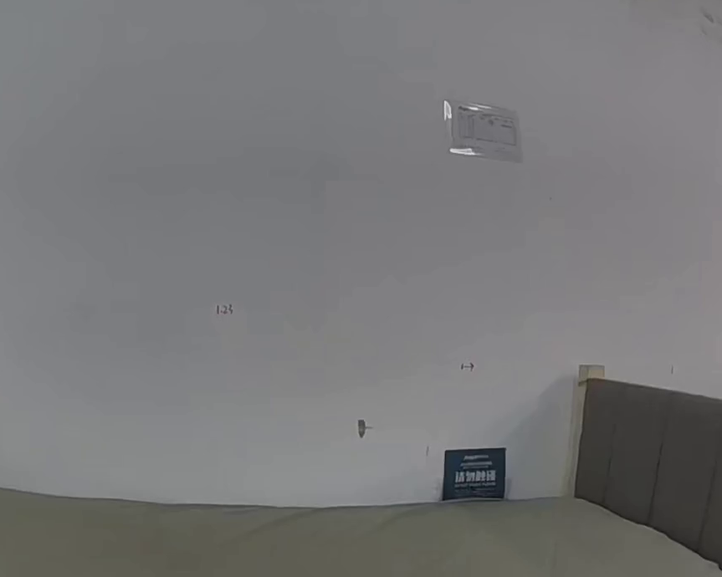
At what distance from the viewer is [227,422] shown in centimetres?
106.6

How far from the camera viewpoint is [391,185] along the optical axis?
1204 mm

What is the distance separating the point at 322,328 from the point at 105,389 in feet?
1.822

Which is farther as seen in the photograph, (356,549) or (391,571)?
(356,549)

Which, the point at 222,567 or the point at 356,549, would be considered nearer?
the point at 222,567

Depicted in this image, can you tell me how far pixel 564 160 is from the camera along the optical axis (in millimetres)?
1311

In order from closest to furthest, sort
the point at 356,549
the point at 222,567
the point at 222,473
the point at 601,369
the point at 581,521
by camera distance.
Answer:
1. the point at 222,567
2. the point at 356,549
3. the point at 581,521
4. the point at 222,473
5. the point at 601,369

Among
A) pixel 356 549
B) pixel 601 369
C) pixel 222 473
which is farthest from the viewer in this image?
pixel 601 369

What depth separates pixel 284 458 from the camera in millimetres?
1081

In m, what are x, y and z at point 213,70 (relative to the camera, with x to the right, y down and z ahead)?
(-0.369, -0.593, 1.156)

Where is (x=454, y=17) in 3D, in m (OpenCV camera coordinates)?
(0.299, -0.823, 1.302)

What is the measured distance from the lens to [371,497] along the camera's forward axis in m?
1.108

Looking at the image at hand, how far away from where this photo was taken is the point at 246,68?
1.172 meters

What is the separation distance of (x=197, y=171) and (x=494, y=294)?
0.815m

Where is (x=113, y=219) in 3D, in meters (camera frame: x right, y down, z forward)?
(-0.604, -0.190, 1.070)

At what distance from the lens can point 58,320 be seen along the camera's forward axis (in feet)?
3.341

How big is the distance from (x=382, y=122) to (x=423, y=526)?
983 mm

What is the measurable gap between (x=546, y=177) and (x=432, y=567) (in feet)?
3.470

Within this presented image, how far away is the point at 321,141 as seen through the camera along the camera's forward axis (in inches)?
46.61

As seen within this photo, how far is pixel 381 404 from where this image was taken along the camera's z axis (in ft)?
3.742

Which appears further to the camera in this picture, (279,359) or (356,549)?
(279,359)

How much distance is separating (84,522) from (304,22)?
1.371 meters

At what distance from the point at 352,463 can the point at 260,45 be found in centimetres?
112.5
